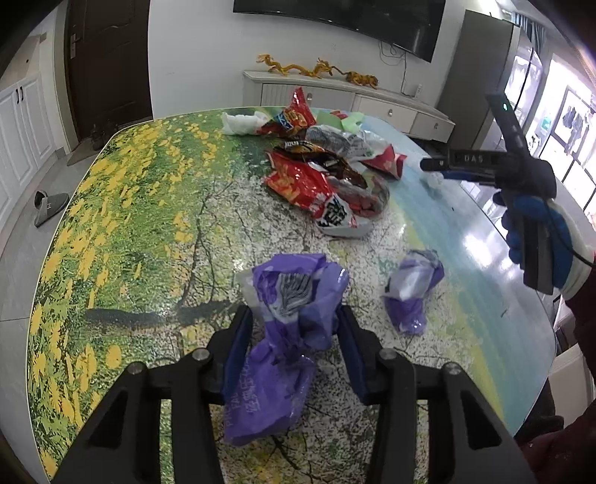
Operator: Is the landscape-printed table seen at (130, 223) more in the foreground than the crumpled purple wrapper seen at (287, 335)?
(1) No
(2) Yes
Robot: (1) No
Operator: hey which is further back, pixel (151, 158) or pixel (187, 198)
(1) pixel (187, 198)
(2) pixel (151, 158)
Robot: (2) pixel (151, 158)
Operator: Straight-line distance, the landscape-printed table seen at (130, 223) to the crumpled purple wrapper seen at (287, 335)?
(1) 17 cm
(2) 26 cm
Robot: (1) 17 cm
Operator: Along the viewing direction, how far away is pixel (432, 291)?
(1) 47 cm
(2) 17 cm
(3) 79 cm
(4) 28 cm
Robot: (2) 17 cm
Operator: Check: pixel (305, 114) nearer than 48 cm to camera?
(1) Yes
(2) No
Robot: (1) Yes
